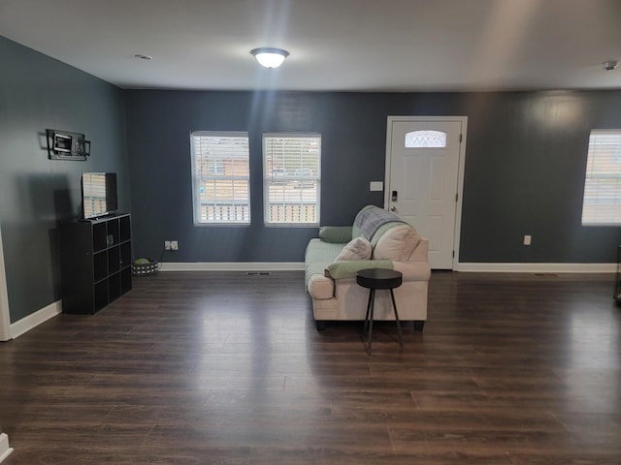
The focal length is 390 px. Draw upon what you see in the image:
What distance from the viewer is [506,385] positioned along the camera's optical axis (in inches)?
101

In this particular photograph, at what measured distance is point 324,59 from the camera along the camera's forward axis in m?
3.67

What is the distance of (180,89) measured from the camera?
515 cm

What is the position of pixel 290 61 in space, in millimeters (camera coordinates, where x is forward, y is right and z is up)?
(3758, -191, 1641)

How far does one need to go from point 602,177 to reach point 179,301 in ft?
18.6

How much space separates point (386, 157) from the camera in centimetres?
534

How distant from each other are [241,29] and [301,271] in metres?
3.29

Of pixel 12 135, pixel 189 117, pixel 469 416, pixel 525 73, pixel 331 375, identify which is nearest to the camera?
pixel 469 416

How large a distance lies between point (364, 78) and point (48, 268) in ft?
12.4

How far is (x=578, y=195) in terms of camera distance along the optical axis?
532 centimetres

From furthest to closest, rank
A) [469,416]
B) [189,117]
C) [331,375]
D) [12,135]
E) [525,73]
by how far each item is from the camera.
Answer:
[189,117], [525,73], [12,135], [331,375], [469,416]

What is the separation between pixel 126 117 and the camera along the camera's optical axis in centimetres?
521

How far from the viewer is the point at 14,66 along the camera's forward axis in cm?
323

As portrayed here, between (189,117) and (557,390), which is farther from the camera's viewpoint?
(189,117)

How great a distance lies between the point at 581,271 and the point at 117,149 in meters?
6.42

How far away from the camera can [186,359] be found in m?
2.90

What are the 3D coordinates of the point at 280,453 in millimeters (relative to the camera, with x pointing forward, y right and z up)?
(1930, -146, -1091)

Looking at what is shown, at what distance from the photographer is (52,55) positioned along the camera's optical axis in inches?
142

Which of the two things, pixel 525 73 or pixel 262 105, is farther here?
pixel 262 105

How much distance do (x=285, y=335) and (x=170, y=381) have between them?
102 cm

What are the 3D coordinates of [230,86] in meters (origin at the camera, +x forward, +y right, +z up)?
(4.92, -1.00, 1.83)

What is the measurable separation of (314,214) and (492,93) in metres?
2.84

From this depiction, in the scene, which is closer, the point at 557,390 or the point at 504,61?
the point at 557,390
